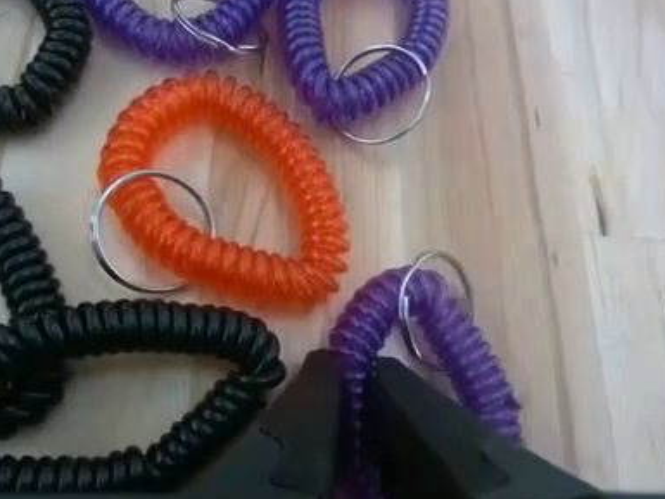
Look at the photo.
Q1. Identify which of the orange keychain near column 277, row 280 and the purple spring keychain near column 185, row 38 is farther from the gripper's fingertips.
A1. the purple spring keychain

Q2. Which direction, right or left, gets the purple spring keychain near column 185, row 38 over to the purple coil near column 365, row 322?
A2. right

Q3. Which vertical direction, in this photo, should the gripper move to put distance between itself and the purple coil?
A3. down

